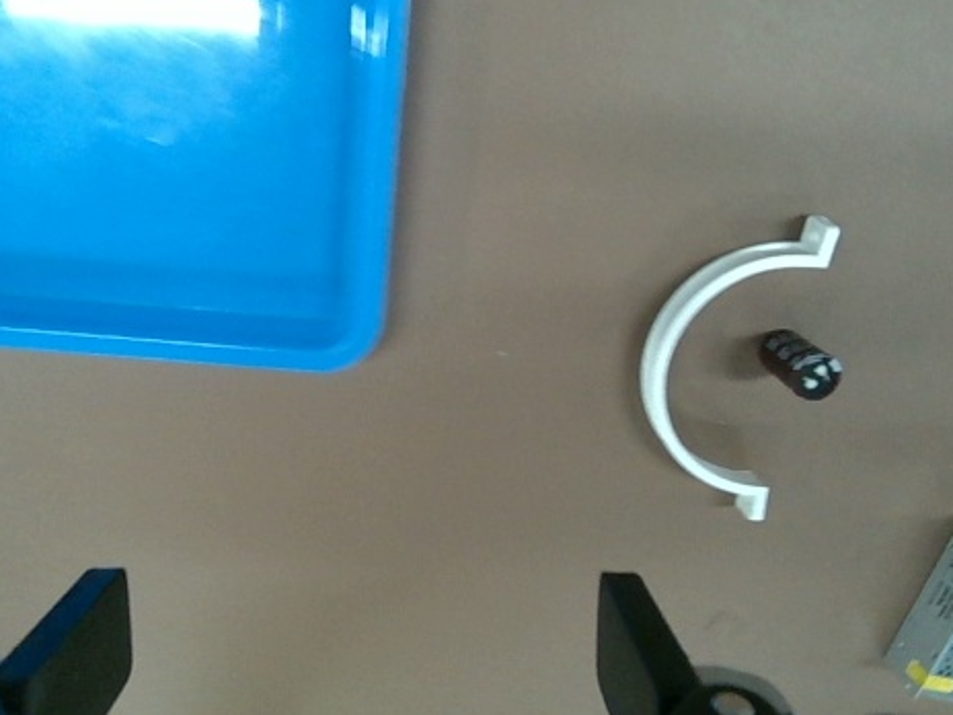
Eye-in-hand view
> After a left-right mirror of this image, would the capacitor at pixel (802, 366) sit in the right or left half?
left
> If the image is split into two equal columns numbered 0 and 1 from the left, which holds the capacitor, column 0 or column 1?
column 1
